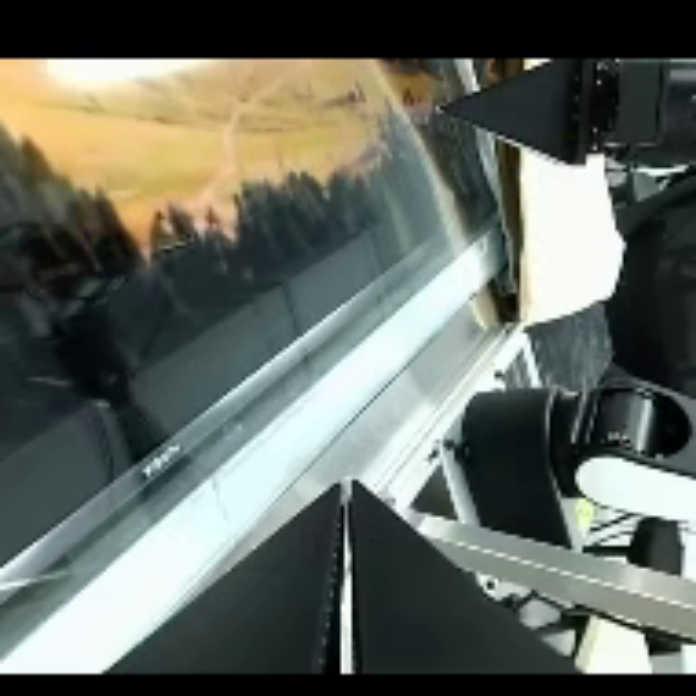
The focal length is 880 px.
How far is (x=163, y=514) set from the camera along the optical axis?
428 millimetres

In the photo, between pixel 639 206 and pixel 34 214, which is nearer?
pixel 34 214

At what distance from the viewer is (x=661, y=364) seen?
5.239ft

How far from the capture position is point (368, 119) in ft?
2.146

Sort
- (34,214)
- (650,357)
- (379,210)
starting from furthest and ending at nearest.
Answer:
(650,357) > (379,210) > (34,214)

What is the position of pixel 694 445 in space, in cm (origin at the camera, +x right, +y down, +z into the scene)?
(23.7, 6.7, 60.2)

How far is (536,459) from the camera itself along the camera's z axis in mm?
649

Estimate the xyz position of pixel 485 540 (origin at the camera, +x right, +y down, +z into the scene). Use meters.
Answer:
(0.079, 0.111, 0.504)

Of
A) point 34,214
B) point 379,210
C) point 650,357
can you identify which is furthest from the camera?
point 650,357

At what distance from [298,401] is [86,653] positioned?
0.679 feet

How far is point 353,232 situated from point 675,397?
0.857ft

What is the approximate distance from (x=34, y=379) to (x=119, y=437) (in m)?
0.054

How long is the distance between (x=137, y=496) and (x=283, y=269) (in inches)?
7.21

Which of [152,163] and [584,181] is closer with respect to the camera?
[152,163]

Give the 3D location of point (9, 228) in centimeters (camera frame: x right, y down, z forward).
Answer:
(-14.2, -5.0, 37.0)

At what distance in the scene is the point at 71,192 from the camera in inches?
15.81

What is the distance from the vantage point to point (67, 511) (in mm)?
380

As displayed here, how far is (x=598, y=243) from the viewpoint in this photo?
0.886 m

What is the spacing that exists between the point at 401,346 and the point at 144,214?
271 millimetres

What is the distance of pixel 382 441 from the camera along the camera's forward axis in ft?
2.040

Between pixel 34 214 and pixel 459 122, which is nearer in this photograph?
pixel 34 214

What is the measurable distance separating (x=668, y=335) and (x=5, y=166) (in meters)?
1.411

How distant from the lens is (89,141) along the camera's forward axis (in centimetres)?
41.5
